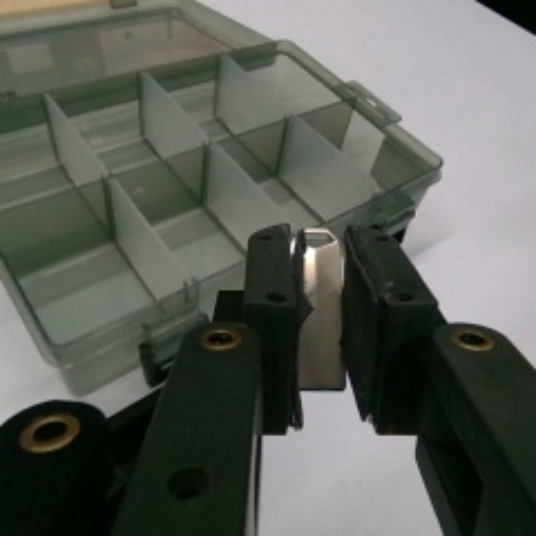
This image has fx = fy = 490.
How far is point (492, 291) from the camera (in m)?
0.25
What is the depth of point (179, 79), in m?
0.26
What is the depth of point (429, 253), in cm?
25.8
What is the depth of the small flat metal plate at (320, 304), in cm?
9.7
